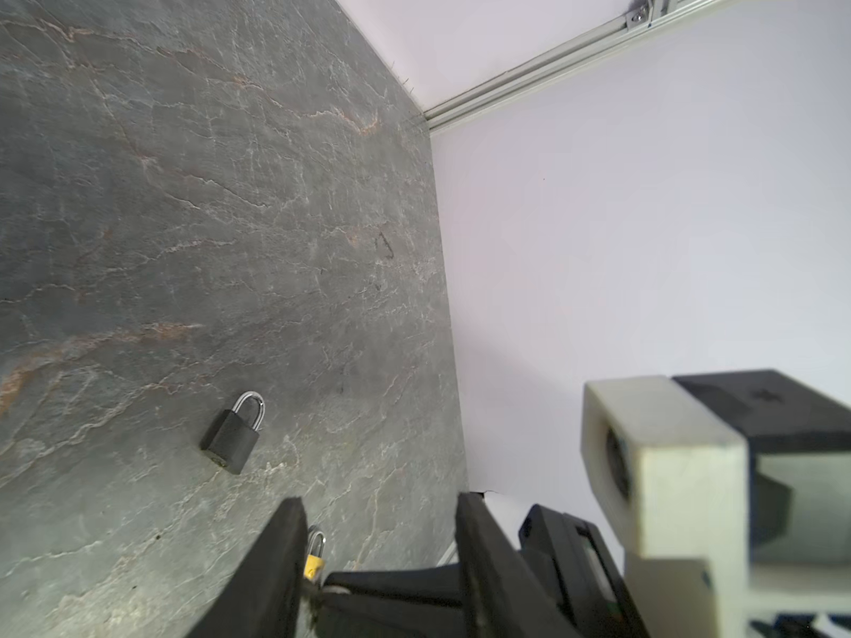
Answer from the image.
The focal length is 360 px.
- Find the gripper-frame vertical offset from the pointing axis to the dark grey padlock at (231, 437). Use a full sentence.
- In the gripper's frame, the vertical correction needed to align with the dark grey padlock at (231, 437) is 8.9 centimetres down.
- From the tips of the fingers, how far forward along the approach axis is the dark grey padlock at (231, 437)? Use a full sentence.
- Along the tool axis, the dark grey padlock at (231, 437) sits beyond the tool tip by 12.0 centimetres.
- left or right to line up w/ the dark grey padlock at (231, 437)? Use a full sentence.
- The lateral correction needed for the dark grey padlock at (231, 437) is to the left.
